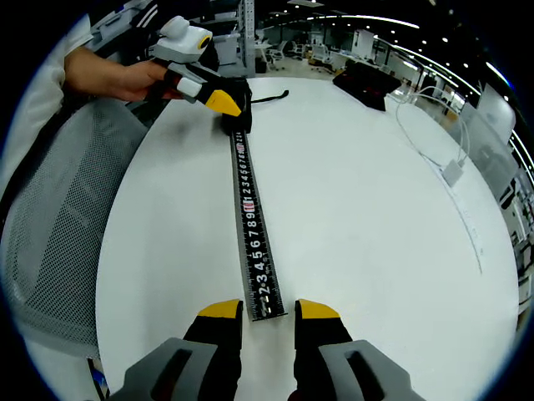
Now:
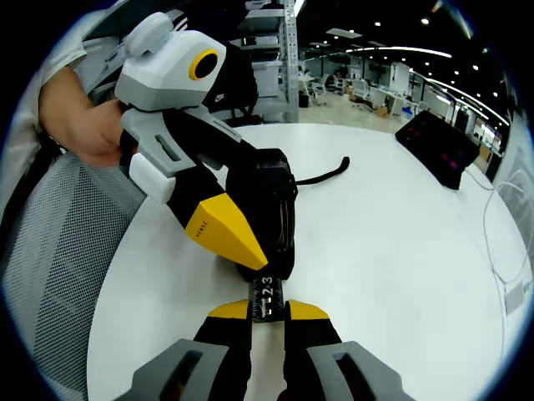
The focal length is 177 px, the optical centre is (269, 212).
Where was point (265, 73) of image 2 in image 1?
[225, 44]
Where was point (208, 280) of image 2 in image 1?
[207, 145]
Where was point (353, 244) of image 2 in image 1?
[289, 123]
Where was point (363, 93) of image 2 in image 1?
[322, 57]
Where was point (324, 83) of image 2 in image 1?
[283, 50]
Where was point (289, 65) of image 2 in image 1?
[246, 36]
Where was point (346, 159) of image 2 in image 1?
[287, 91]
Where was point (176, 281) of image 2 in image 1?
[187, 151]
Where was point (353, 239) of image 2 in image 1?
[289, 122]
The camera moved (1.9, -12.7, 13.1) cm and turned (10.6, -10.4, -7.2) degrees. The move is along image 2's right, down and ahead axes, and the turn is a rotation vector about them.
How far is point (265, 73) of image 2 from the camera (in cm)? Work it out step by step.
In image 1: (225, 44)
Lens distortion: too large to triangulate
Depth by eye ≈ 80.9 cm
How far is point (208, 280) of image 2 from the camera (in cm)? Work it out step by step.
In image 1: (207, 145)
Lens distortion: too large to triangulate
Depth by eye ≈ 14.8 cm
